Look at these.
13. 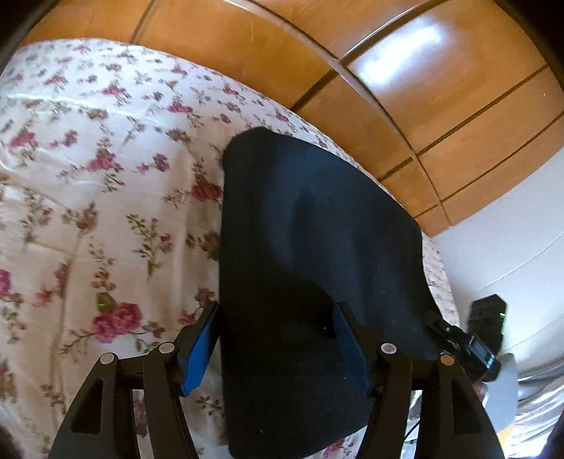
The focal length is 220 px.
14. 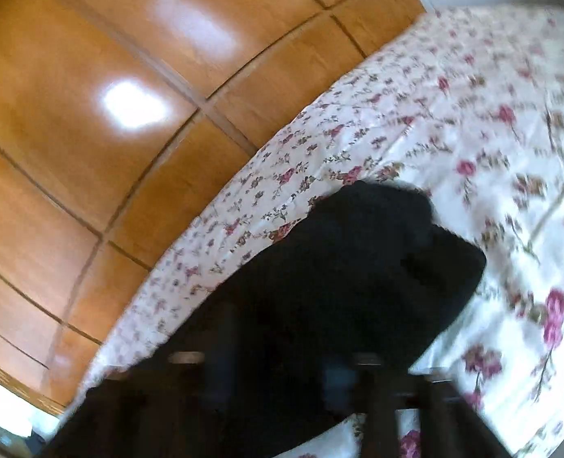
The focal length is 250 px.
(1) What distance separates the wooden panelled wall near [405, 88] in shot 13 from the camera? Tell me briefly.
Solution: Estimated at 36.2cm.
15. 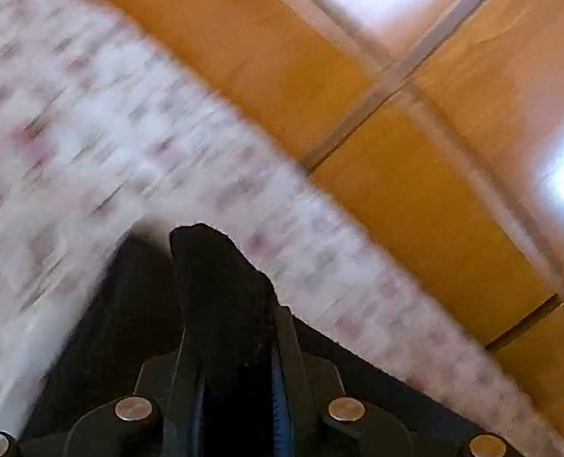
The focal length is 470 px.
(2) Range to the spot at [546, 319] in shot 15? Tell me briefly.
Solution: 59.2cm or so.
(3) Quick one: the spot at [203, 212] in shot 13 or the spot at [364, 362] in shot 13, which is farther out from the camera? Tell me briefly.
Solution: I think the spot at [203, 212] in shot 13.
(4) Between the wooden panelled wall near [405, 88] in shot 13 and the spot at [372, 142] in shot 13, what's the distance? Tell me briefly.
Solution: Around 20.0cm.
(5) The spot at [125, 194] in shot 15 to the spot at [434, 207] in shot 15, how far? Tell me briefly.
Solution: Approximately 39.7cm.
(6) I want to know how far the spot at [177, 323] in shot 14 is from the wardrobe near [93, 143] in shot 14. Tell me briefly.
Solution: ~42.9cm
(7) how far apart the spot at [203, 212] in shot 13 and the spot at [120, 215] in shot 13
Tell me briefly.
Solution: Straight line: 6.8cm.
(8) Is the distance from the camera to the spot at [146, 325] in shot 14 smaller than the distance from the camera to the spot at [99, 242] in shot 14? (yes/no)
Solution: yes
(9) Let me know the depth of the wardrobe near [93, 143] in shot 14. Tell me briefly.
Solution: Around 40.5cm.
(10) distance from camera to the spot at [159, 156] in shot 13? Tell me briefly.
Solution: That's 16.1cm.
